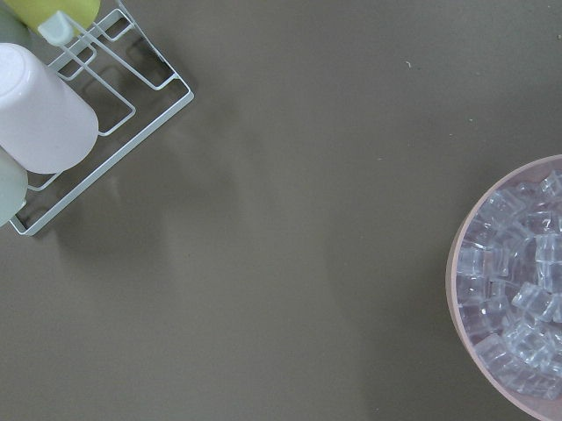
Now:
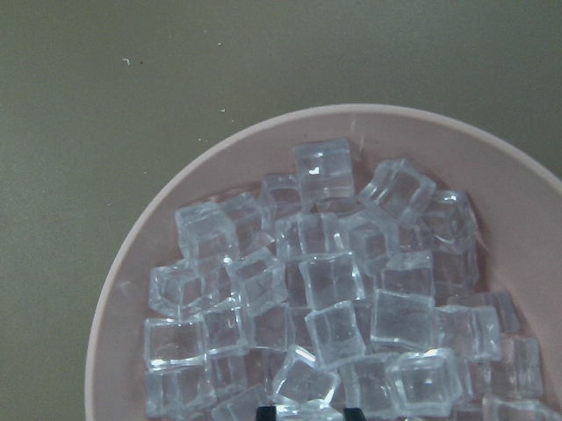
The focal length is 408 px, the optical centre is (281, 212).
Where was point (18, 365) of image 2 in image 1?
[299, 246]
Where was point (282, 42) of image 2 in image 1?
[519, 87]
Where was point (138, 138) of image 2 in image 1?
[407, 121]
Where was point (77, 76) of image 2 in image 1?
[369, 65]
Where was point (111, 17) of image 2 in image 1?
[400, 30]
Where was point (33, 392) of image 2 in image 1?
[308, 265]
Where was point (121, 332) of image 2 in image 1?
[462, 241]
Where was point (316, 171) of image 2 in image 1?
out of view
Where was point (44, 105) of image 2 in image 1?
[340, 78]
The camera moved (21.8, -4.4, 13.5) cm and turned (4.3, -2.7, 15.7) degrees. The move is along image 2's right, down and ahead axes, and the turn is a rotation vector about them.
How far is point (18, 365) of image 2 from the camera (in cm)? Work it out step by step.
In image 1: (299, 246)
Lens distortion: small
Corrected for the turn = (299, 246) rotated by (-4.3, 2.7, -15.7) degrees = (331, 268)
Parallax in x = 331 - 18 = 313 px
Pixels from centre = 331 - 281 = 50 px
Depth = (focal length · move right - pixels from centre · move ahead) / parallax = (408 · 21.8 - 50 · 13.5) / 313 = (8894.4 - 675) / 313 = 8219.4 / 313 = 26.3 cm
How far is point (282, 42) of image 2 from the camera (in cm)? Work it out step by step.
In image 1: (519, 87)
Lens distortion: small
Corrected for the turn = (519, 87) rotated by (-4.3, 2.7, -15.7) degrees = (500, 55)
Parallax in x = 500 - 282 = 218 px
Pixels from centre = 500 - 281 = 219 px
Depth = (focal length · move right - pixels from centre · move ahead) / parallax = (408 · 21.8 - 219 · 13.5) / 218 = (8894.4 - 2956.5) / 218 = 5937.9 / 218 = 27.2 cm
